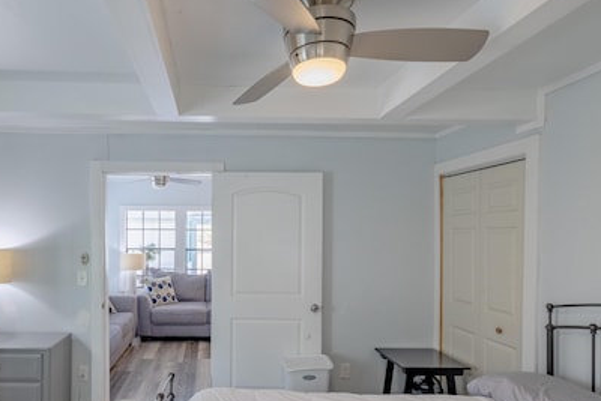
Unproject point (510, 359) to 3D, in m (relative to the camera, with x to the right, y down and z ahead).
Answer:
(1.28, 1.01, 2.87)

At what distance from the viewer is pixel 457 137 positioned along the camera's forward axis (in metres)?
3.51

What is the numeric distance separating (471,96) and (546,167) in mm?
566

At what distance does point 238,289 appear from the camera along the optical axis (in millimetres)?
3337

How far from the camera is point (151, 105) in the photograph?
2409mm

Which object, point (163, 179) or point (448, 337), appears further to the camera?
point (163, 179)

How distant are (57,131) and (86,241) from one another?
35.2 inches

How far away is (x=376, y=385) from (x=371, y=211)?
1.42m

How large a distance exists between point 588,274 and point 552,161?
63 centimetres

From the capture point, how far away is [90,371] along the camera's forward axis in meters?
3.11

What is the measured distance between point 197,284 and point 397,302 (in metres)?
3.69

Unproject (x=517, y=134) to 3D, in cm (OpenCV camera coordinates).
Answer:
(126, -38, 289)

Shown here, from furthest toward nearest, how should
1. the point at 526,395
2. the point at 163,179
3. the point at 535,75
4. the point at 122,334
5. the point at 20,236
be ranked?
1. the point at 163,179
2. the point at 122,334
3. the point at 20,236
4. the point at 535,75
5. the point at 526,395

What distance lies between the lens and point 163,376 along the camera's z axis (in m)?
4.25

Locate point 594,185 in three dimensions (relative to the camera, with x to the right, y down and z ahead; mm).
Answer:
(1394, -57, 2381)

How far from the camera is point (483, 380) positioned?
2373 mm

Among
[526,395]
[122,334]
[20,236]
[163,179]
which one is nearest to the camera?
[526,395]

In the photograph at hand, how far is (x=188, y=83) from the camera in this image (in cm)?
246

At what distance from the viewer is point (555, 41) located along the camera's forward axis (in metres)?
2.12

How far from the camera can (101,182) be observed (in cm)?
324

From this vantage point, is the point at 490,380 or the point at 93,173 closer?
the point at 490,380

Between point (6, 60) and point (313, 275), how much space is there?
247 cm

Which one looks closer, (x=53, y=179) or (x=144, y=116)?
(x=144, y=116)
